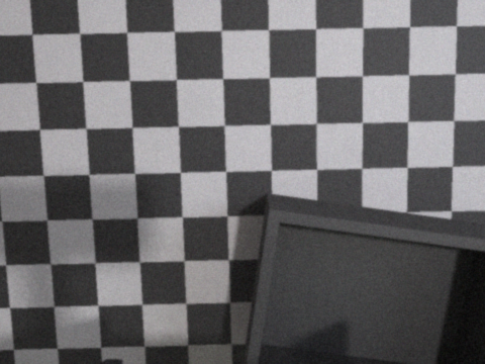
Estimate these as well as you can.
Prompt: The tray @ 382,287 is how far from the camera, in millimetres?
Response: 216 millimetres

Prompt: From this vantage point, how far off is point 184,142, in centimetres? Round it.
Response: 21 centimetres

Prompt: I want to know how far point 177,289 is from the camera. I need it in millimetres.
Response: 223 millimetres

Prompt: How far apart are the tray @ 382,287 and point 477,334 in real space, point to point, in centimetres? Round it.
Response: 4 centimetres

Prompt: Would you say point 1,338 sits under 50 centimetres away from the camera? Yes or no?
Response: yes

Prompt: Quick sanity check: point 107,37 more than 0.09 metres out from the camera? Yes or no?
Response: yes

